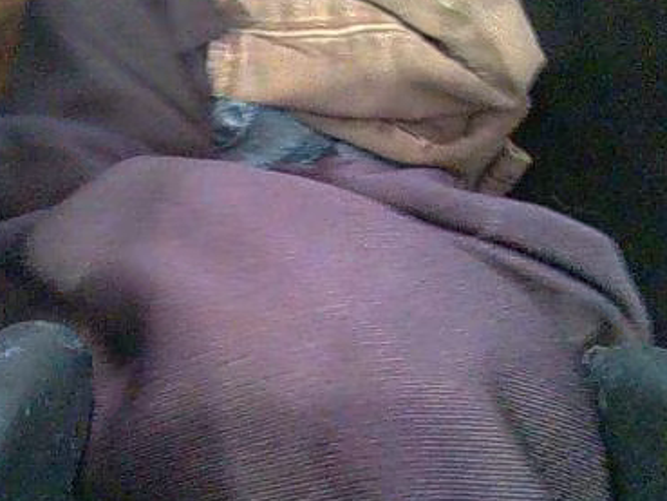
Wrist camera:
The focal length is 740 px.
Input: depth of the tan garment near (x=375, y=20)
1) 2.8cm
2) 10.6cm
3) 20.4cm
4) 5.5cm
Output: 3)
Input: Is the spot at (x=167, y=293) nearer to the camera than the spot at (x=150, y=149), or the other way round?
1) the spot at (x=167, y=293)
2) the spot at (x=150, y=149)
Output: 1)
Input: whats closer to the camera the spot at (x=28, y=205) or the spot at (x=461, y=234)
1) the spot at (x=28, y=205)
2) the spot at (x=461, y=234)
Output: 2)
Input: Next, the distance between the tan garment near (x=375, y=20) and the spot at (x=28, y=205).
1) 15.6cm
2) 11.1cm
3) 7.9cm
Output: 2)
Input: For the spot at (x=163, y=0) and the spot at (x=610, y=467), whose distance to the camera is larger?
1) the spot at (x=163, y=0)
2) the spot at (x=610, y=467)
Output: 1)
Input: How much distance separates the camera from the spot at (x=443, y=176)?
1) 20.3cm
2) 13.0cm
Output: 1)
